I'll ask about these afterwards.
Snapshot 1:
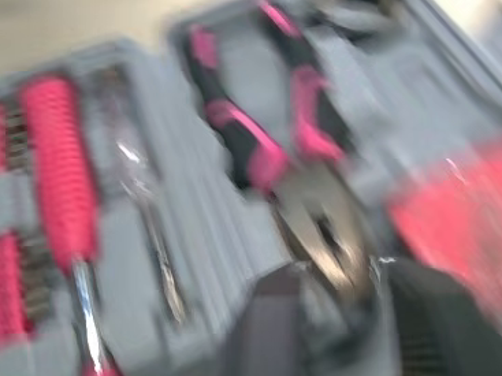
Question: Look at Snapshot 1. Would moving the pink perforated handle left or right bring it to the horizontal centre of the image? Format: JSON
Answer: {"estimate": "right"}

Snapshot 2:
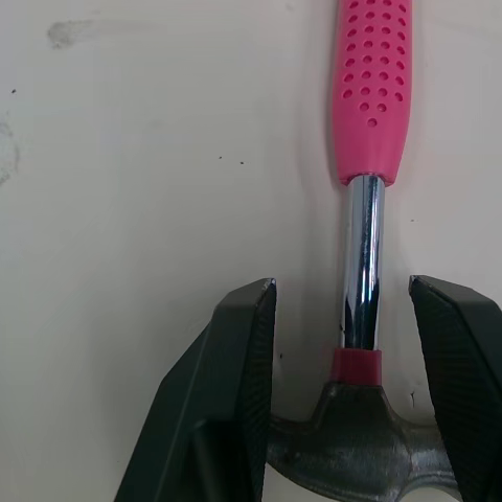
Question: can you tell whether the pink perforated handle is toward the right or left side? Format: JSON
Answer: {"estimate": "right"}

